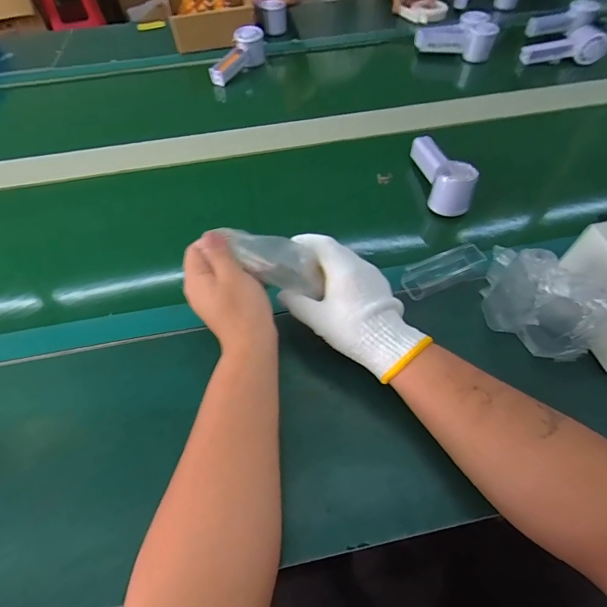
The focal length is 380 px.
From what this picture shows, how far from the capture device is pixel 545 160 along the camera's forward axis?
700 millimetres

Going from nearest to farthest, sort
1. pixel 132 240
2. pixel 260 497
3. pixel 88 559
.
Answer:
1. pixel 260 497
2. pixel 88 559
3. pixel 132 240

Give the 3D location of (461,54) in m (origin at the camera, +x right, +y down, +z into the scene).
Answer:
(0.337, -0.531, 0.801)

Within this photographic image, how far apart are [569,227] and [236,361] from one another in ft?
2.121

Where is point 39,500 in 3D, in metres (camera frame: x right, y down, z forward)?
(-0.315, 0.235, 0.448)

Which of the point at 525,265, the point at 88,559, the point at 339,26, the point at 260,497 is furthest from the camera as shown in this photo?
the point at 339,26

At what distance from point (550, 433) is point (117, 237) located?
779 mm

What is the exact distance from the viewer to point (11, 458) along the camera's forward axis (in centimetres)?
44.7

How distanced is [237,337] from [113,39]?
105.2 centimetres

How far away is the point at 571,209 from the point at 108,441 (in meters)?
0.818

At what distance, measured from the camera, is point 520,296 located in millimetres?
387

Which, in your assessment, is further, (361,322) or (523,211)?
(523,211)

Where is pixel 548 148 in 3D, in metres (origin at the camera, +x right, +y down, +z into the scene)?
(0.440, -0.278, 0.675)

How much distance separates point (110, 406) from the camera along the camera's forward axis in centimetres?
52.4

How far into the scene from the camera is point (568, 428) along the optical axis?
0.308 m

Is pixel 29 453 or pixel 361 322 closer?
pixel 361 322

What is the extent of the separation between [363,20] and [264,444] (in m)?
1.401

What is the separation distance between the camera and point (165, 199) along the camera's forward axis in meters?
0.757

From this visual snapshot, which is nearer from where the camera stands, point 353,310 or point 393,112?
point 353,310

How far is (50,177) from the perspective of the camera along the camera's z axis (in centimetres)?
70.7

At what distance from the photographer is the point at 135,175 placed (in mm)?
735

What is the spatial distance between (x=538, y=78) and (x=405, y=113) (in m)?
0.311

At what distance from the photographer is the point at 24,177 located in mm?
698
